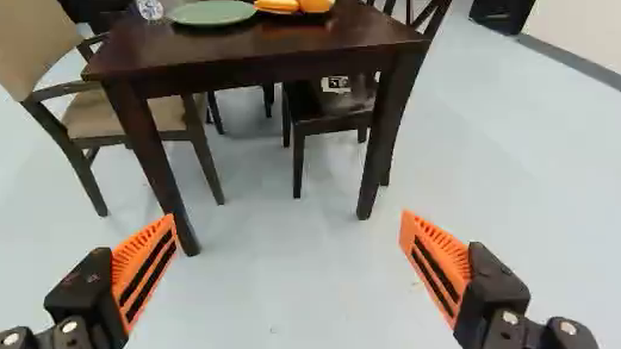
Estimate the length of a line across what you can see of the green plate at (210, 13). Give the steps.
Real size ≈ 25.7 cm
Edge pixels: (168, 13), (254, 13)
Size in the image = 254 - 168 = 86 px
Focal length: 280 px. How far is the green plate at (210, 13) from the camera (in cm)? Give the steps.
Distance = focal length × real size / size in the image = 280 × 25.7 / 86 = 83.7 cm
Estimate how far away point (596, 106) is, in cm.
185.5
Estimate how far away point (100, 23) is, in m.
2.693
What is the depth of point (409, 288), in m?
0.942
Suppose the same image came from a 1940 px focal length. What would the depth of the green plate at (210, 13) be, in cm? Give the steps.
Distance = focal length × real size / size in the image = 1940 × 25.7 / 86 = 579.7 cm
